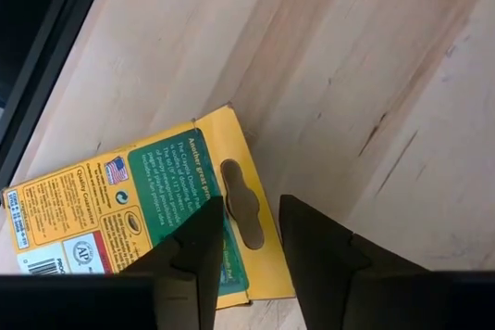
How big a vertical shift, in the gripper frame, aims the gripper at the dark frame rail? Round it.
2 cm up.

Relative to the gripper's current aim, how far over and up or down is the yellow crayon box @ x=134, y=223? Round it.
5 cm left / 1 cm down.

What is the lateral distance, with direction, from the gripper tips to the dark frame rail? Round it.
11 cm left.

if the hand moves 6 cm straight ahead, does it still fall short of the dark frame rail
No.

